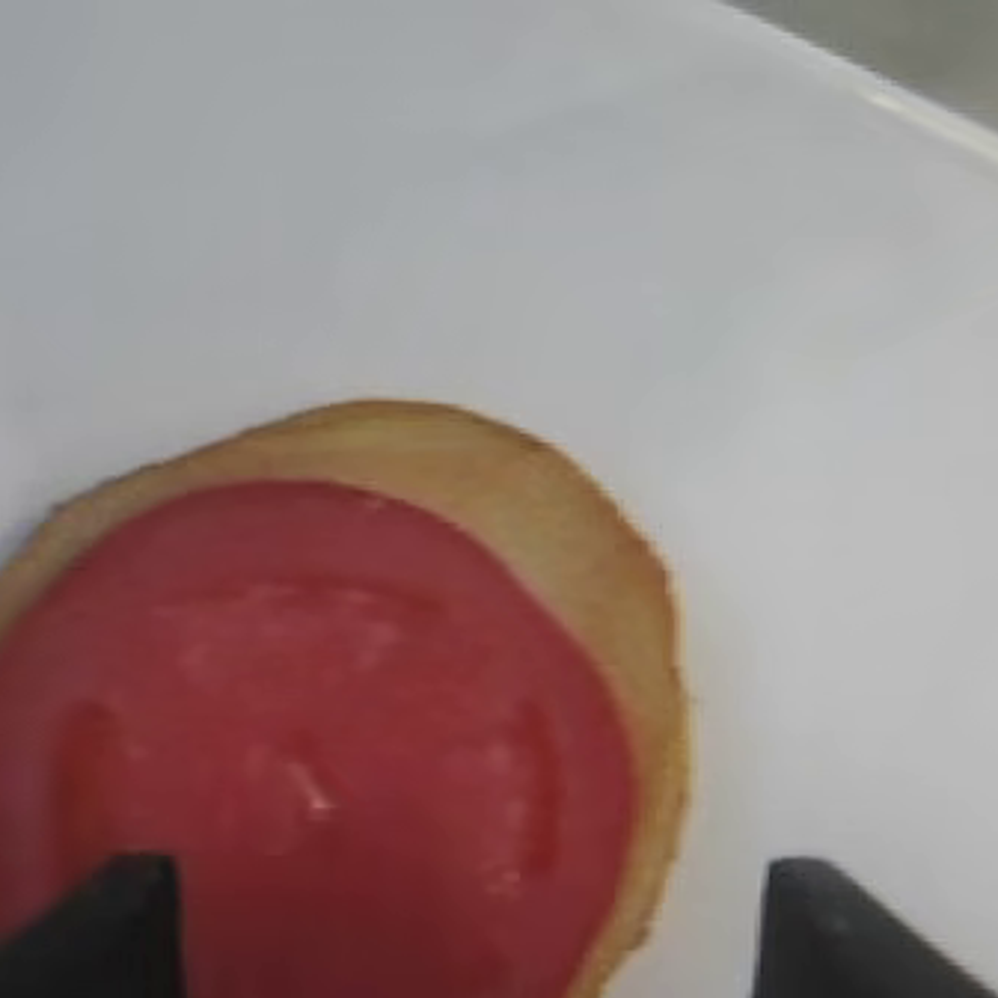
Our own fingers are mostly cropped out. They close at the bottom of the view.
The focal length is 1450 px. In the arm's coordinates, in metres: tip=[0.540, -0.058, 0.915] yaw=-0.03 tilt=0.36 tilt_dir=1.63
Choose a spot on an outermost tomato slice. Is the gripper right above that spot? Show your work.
Outermost tomato slice: at (289, 684)
Spot straight below the gripper: (487, 870)
Gap right in the picture: about -0.024 m
Gap up in the picture: about 0.022 m
Picture right, in the arm's axes = (cos(yaw), sin(yaw)) = (cos(-0.03), sin(-0.03)) = (1.000, -0.030)
Picture up, in the arm's axes = (-sin(yaw), cos(yaw)) = (0.030, 1.000)
Move = gap right * picture right + gap up * picture up = -0.024 * (1.000, -0.030) + 0.022 * (0.030, 1.000) = (-0.023, 0.023) m
Goal = tip + move = (0.540, -0.058) + (-0.023, 0.023) = (0.517, -0.035) m
Length of the move = sqrt((-0.023)^2 + 0.023^2) = 0.033 m
Lined up (within 0.02 m)? 0.033 >= 0.02, so no
